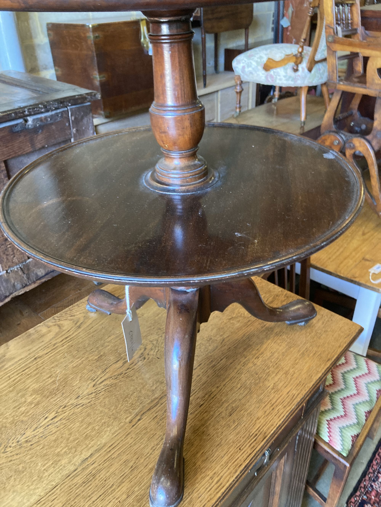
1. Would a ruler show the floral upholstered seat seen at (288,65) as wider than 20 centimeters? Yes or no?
Yes.
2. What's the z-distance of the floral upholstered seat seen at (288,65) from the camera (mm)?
~2522 millimeters.
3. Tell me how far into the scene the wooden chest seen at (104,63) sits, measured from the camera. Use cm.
~227.3 centimeters.
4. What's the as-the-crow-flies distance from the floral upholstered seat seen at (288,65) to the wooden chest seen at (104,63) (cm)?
~79.2 centimeters.
